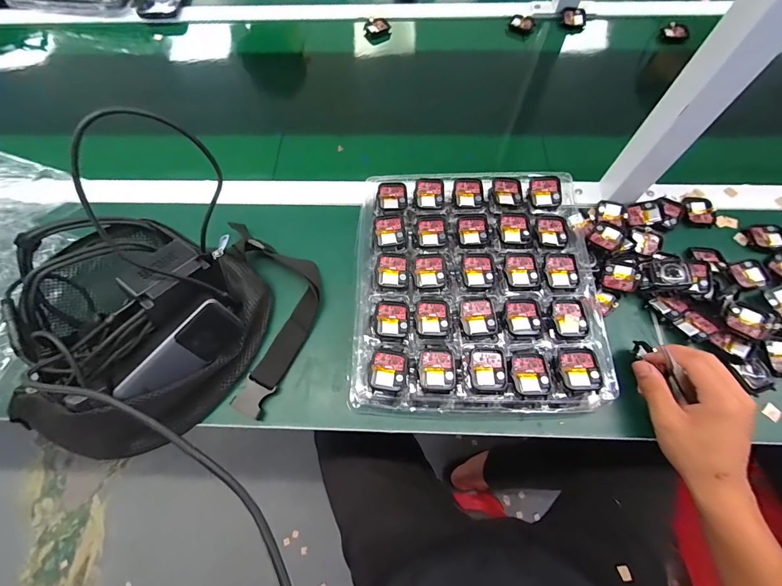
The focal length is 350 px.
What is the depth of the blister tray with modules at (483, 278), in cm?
41.6
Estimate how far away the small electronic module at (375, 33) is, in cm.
67.3
